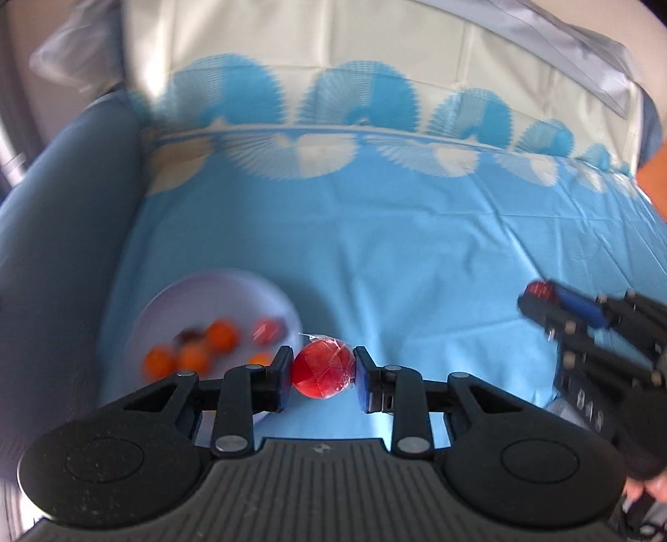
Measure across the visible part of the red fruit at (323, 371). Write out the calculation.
Actual size ≈ 2.8 cm
Edge pixels: (323, 338), (323, 398)
Size in pixels = 398 − 338 = 60 px
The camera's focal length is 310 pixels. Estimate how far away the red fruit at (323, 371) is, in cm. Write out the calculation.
Depth = focal length × actual size / size in pixels = 310 × 2.8 / 60 = 14.5 cm
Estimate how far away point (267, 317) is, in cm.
34.4
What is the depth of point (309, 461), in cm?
5.6
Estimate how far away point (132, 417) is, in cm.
6.2
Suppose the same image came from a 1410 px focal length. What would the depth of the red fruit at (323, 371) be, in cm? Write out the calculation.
Depth = focal length × actual size / size in pixels = 1410 × 2.8 / 60 = 65.8 cm
